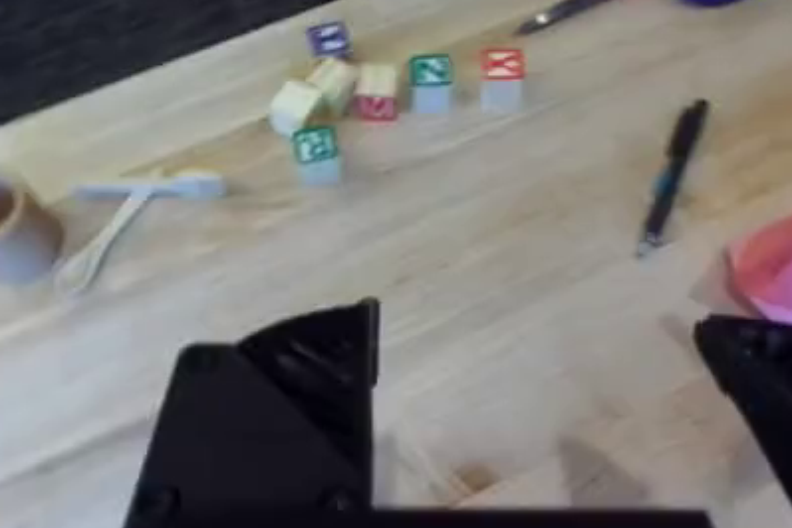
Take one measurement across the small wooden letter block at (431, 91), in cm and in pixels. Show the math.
Real span ≈ 4.1 cm
Endpoints: (431, 56), (431, 112)
Apparent span = 112 - 56 = 56 px
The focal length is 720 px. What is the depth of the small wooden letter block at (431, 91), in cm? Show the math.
Distance = focal length · real span / apparent span = 720 · 4.1 / 56 = 52.7 cm
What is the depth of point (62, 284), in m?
0.509
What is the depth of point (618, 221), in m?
0.502
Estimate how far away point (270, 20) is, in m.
1.746
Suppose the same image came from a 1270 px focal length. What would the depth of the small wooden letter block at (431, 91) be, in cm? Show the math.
Distance = focal length · real span / apparent span = 1270 · 4.1 / 56 = 93.0 cm
